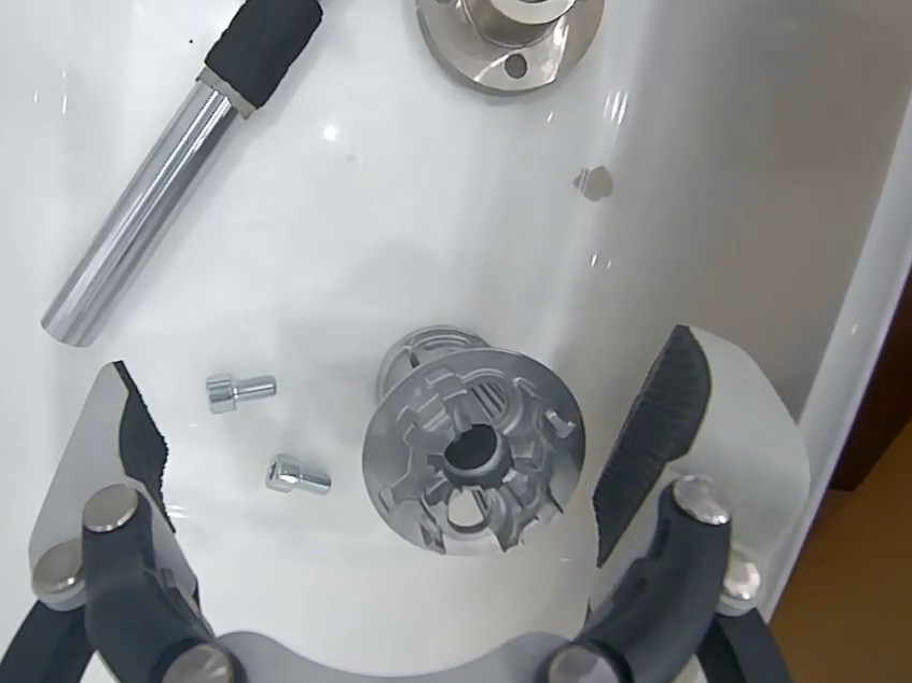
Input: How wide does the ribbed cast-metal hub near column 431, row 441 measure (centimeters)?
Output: 4.8 centimeters
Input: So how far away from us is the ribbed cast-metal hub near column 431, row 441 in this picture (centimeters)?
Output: 11.3 centimeters
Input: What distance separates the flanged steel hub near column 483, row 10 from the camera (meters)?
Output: 0.146 meters
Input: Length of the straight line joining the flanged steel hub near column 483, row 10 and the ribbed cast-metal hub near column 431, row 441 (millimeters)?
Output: 118 millimeters
